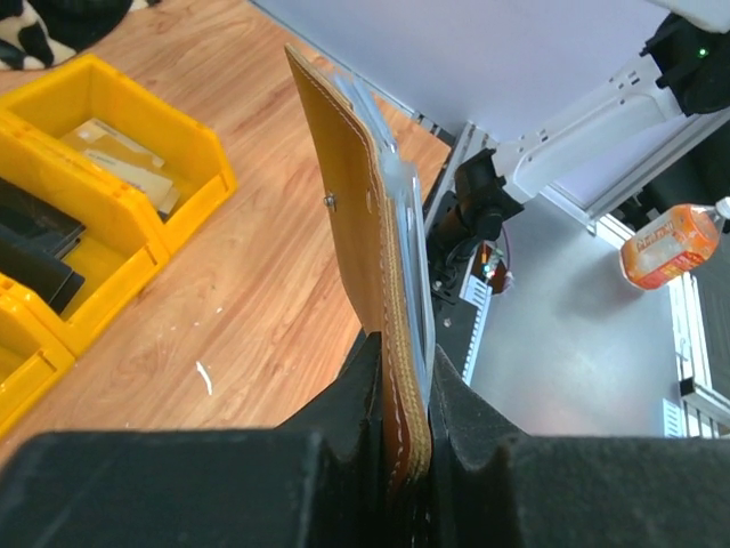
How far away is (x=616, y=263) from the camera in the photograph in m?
0.877

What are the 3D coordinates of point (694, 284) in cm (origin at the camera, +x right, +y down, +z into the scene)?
(69.3, 2.3, 97.2)

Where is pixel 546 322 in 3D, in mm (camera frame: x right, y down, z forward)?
(270, 72, 707)

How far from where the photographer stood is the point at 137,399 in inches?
17.13

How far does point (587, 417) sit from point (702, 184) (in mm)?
2388

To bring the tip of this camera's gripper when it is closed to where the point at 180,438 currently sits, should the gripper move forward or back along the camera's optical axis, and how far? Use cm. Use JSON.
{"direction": "back", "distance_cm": 11.3}

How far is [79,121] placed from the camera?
53.3cm

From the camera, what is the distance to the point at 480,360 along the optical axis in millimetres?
616

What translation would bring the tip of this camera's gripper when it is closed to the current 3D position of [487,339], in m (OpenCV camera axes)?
(0.150, 0.067, 0.492)

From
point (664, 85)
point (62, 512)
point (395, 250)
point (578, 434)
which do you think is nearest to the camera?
point (62, 512)

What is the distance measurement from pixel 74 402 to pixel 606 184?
33.99 inches

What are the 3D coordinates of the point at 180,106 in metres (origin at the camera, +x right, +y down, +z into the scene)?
(-0.223, -0.204, 0.623)

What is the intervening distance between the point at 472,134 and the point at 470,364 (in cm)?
46.8

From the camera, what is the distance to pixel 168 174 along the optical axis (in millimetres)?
553

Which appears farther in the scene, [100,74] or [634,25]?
[634,25]

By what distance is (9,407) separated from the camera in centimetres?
36.7

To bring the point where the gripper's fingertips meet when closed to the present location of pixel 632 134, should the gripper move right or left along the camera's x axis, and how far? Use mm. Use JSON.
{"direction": "right", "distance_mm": 269}

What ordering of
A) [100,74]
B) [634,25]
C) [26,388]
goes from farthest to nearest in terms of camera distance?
[634,25]
[100,74]
[26,388]

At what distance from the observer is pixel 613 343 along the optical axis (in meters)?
0.750

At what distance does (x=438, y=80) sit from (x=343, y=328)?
0.529 metres

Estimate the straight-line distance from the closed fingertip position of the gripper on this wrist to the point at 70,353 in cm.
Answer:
35.1

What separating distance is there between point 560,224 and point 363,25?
485 mm

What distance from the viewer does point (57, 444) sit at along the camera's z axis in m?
0.036

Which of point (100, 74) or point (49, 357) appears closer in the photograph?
point (49, 357)

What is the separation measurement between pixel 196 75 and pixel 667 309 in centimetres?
87.4

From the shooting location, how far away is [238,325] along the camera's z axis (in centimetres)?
50.7

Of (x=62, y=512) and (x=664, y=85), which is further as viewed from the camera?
(x=664, y=85)
